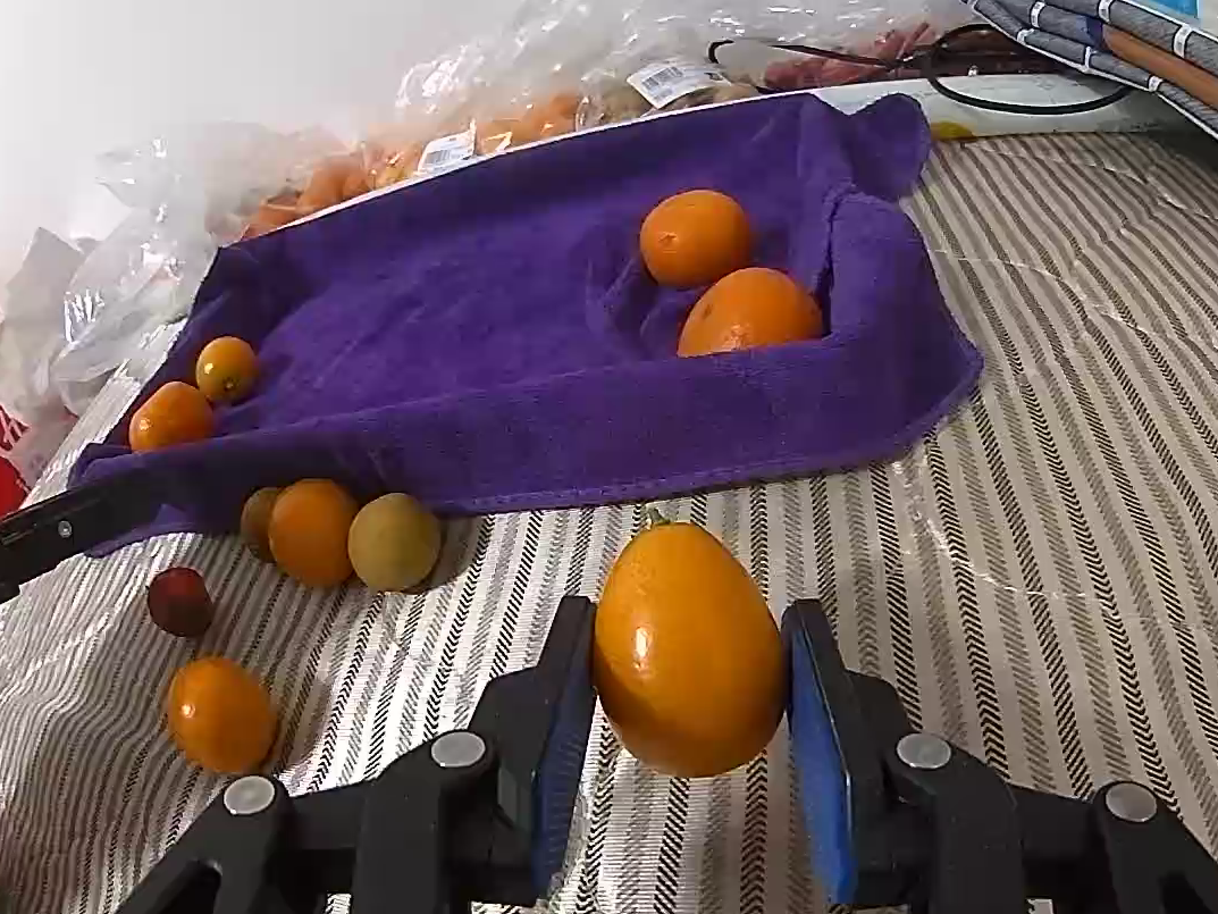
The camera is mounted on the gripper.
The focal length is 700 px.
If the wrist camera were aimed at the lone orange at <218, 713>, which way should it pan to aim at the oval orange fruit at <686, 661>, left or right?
Right
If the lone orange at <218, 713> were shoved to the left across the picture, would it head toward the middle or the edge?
The edge
